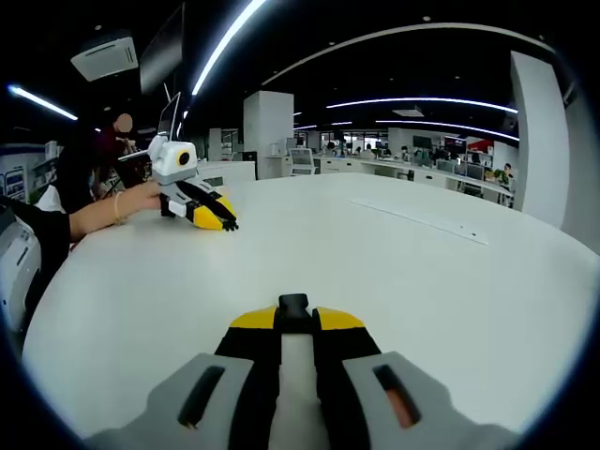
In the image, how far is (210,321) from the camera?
0.374 ft

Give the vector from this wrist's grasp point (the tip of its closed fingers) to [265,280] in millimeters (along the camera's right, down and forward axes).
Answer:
(-40, -7, 33)

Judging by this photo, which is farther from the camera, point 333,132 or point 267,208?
point 333,132

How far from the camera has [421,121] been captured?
4.036m

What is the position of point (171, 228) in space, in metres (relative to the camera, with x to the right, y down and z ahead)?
(-0.212, 0.007, 0.278)

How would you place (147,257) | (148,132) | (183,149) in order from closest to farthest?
1. (147,257)
2. (183,149)
3. (148,132)

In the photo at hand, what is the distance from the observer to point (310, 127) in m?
5.452

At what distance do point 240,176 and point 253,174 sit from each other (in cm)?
15.1

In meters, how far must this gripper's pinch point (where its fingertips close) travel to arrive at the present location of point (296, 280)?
0.037

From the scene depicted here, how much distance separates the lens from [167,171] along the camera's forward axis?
0.265m

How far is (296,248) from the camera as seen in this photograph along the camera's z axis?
0.215m

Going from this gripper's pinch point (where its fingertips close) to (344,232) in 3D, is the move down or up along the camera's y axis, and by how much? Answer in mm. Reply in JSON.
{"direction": "up", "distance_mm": 45}

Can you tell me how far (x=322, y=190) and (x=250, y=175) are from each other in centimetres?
175.0

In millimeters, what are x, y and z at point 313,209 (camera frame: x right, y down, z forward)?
(25, -26, 357)

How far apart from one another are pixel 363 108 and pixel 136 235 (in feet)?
19.272

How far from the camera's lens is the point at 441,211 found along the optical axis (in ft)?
1.157

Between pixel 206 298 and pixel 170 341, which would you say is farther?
pixel 206 298

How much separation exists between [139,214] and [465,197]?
102.2 cm

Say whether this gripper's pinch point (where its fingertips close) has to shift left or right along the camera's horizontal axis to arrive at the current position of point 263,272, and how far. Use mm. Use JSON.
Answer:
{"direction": "left", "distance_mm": 43}

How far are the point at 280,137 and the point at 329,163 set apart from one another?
223.6 cm

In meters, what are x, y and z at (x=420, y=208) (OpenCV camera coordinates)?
(0.261, -0.033, 0.370)

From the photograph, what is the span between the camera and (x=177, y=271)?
168mm

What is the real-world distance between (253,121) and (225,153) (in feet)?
4.533

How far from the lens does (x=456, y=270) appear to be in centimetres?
15.5

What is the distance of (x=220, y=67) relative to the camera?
2.951 metres

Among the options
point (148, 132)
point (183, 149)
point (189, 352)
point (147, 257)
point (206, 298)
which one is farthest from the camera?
point (148, 132)
